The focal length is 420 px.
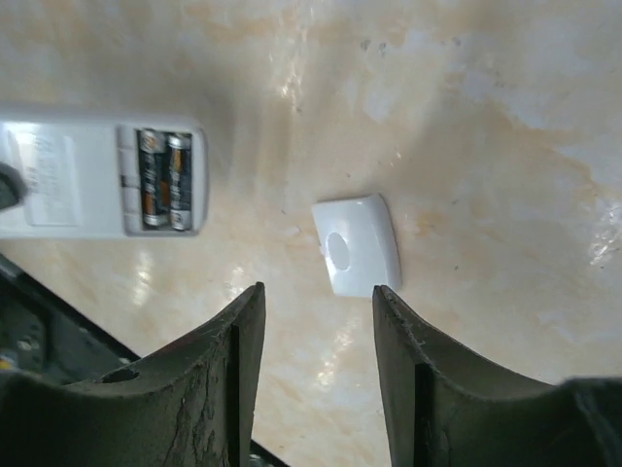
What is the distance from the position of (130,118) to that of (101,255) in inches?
6.51

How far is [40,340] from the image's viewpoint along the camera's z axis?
0.36m

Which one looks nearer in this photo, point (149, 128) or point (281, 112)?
point (149, 128)

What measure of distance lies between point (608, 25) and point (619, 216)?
0.211 feet

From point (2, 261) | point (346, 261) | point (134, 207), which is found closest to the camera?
point (134, 207)

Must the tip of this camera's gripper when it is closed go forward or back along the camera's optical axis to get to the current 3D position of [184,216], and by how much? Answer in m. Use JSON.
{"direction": "forward", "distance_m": 0.037}

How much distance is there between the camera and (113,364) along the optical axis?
340 mm

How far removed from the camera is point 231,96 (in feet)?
0.66

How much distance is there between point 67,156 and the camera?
0.530 ft

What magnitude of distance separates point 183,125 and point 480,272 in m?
0.14

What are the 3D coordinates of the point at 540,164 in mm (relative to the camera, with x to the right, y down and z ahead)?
(85, -25, 151)

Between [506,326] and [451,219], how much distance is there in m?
0.05

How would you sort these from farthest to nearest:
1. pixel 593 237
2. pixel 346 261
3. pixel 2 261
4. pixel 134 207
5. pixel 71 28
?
pixel 2 261, pixel 71 28, pixel 346 261, pixel 134 207, pixel 593 237

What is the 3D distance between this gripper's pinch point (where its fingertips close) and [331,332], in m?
0.09

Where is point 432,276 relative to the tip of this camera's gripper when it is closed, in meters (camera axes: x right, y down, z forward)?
(0.053, -0.002, 0.039)

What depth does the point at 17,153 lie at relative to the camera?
15.8cm

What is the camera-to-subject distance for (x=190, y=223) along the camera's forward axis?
0.19 meters

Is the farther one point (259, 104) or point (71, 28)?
point (71, 28)

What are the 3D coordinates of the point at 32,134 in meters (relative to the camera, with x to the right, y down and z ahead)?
(-0.101, -0.036, 0.156)

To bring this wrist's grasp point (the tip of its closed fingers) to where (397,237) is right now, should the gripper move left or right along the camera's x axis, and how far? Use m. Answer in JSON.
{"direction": "right", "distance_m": 0.037}

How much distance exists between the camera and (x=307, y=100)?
185 millimetres

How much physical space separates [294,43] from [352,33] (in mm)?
26

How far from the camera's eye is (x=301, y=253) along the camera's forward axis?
21.7cm

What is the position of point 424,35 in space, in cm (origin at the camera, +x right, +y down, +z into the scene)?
(4.2, -7.4, 15.4)

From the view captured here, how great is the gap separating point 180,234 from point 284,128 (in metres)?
0.07

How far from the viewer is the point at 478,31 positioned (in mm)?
146

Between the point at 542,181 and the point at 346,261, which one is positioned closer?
the point at 542,181
